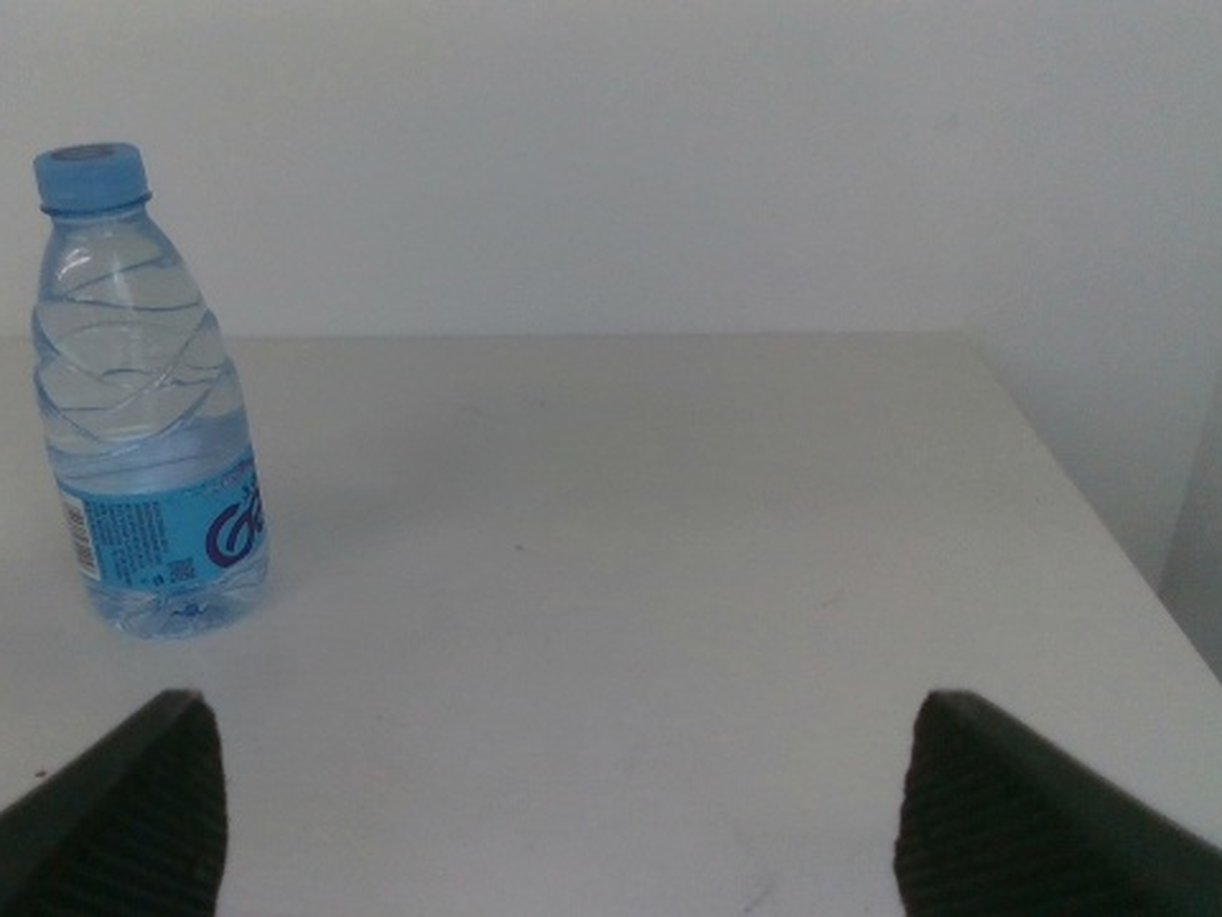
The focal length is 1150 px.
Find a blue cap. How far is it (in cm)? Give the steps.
Pixel: (90, 177)
Opposite edges: (39, 186), (144, 168)
Size in the image = √((144 - 39)² + (186 - 168)²) = 107 px
Real size ≈ 3.0 cm
Distance = focal length × real size / size in the image = 1150 × 3.0 / 107 = 32.2 cm
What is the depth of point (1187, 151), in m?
0.584
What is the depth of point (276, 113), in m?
0.601
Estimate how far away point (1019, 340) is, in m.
0.638
